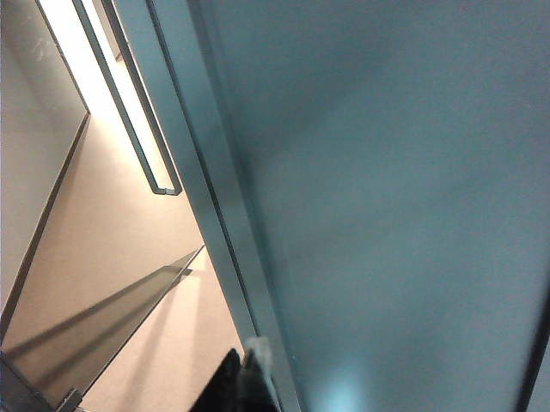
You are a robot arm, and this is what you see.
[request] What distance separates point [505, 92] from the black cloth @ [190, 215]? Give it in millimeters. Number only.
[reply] no black cloth in view
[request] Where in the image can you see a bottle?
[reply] no bottle in view
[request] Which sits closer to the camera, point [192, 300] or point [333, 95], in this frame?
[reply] point [333, 95]
